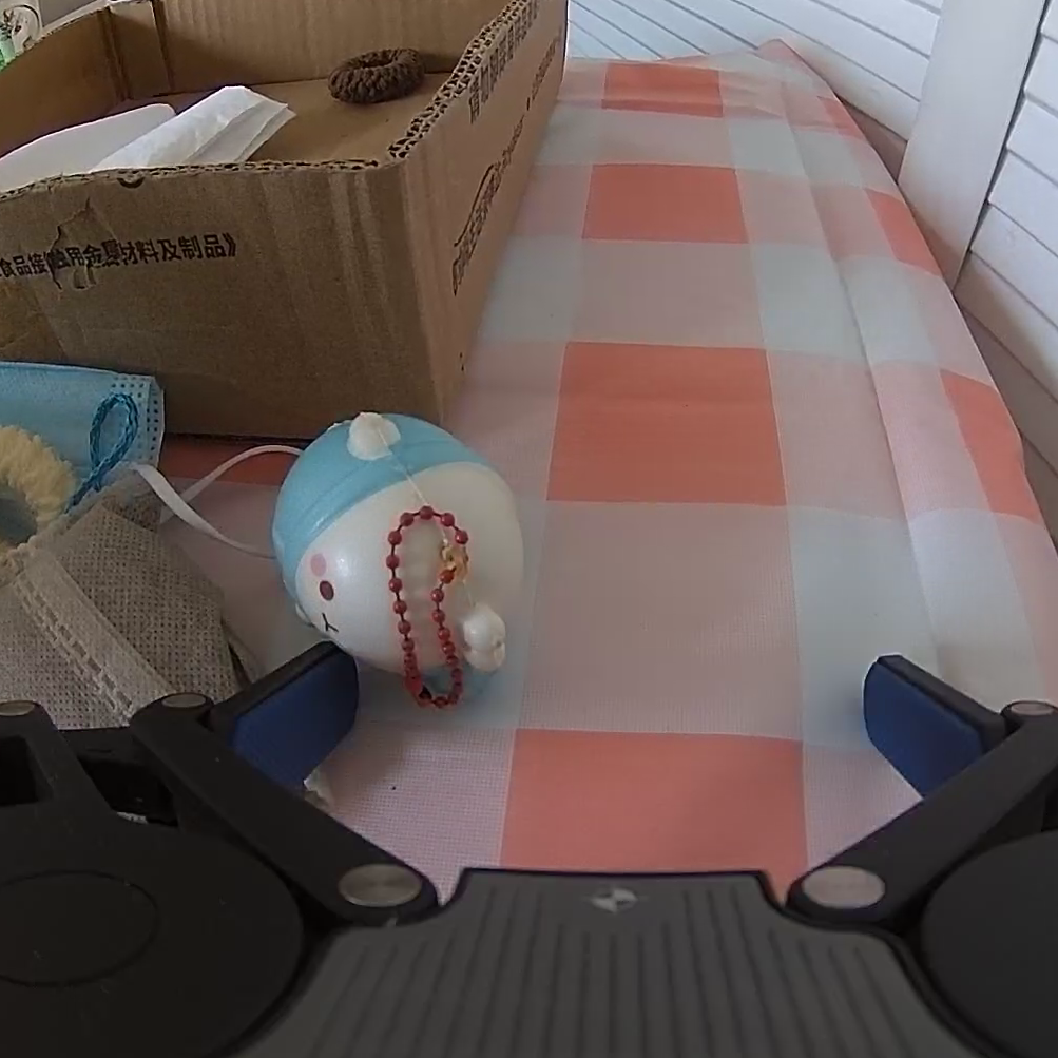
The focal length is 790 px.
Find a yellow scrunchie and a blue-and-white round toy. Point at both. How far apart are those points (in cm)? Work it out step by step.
Yellow scrunchie: at (4, 455), depth: about 13.6 cm
Blue-and-white round toy: at (362, 555), depth: about 12.1 cm
Difference in the image plane: about 9.7 cm
Depth difference = 13.6 - 12.1 = 1.5 cm
Straight-line distance = sqrt(difference in the image plane^2 + depth difference^2) = sqrt(9.7^2 + 1.5^2) = 9.8 cm
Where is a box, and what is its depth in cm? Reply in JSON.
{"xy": [297, 288], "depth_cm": 14.5}
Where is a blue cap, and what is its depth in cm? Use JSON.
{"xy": [356, 460], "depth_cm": 12.8}
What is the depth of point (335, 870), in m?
0.06
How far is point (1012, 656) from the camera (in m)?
0.15
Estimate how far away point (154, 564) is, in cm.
13.4
